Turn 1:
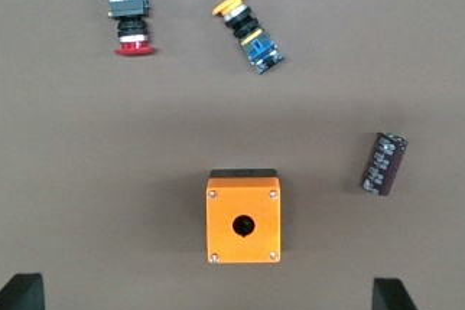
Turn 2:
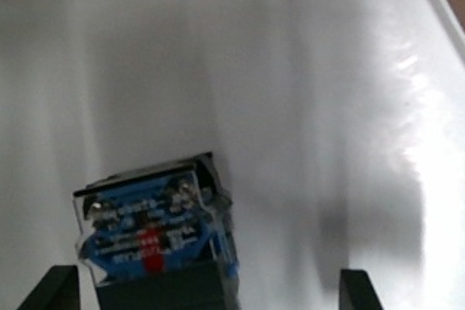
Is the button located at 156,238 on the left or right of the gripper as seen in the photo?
Left
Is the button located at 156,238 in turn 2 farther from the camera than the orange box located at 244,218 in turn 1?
No
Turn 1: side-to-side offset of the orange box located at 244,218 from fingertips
0.9 cm to the right
